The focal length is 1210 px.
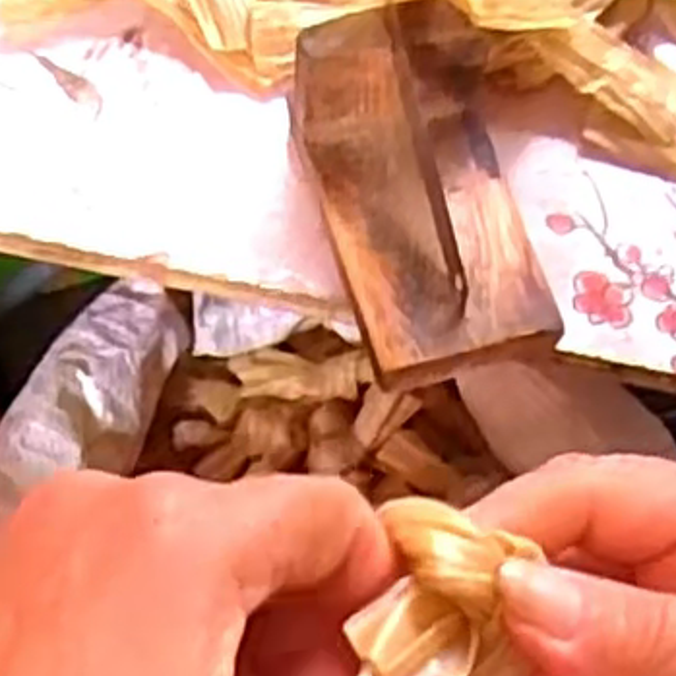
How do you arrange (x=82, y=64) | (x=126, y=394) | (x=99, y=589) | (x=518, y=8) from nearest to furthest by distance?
(x=99, y=589), (x=518, y=8), (x=82, y=64), (x=126, y=394)

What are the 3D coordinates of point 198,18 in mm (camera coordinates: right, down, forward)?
(-49, -112, 429)

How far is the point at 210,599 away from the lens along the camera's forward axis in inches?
7.69

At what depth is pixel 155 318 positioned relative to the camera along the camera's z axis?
489mm

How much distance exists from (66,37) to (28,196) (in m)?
0.065

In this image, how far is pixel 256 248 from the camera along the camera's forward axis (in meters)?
0.403

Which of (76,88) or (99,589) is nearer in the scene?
(99,589)

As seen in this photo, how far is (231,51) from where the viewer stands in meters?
0.427

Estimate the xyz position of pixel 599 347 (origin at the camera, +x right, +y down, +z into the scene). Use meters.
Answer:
(0.086, 0.003, 0.395)

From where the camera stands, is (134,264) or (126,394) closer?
(134,264)

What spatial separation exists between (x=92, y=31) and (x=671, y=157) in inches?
8.30

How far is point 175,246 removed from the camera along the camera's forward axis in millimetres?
405

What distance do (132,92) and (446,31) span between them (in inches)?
4.70

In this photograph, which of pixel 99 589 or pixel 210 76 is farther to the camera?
pixel 210 76

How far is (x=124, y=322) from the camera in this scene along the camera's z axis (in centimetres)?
48.7

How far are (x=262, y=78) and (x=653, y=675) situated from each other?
0.892 feet

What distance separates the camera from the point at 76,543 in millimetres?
201

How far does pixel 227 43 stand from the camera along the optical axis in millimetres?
427

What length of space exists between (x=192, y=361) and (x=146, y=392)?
0.123 ft

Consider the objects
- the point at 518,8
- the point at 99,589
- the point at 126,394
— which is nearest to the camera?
the point at 99,589

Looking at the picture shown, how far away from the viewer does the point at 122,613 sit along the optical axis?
0.191 metres

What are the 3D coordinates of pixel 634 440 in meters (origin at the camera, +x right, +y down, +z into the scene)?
(0.113, 0.039, 0.458)

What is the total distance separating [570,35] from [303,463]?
0.192 m
